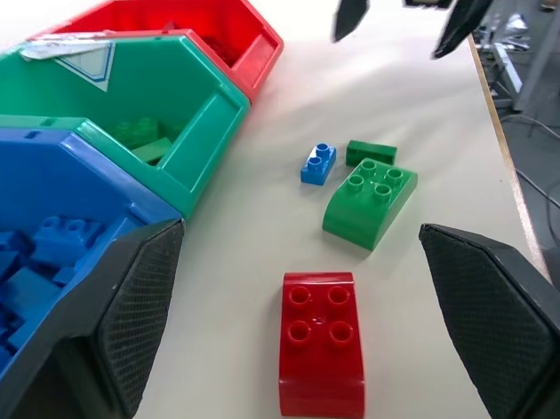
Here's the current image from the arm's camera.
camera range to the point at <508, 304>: 2.6in
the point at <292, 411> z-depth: 5.3in
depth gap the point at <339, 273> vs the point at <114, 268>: 3.8in
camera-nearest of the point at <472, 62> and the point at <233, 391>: The point at <233, 391>
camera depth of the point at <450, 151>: 9.9in
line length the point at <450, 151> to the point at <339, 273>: 5.8in
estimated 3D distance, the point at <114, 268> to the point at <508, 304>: 3.0in
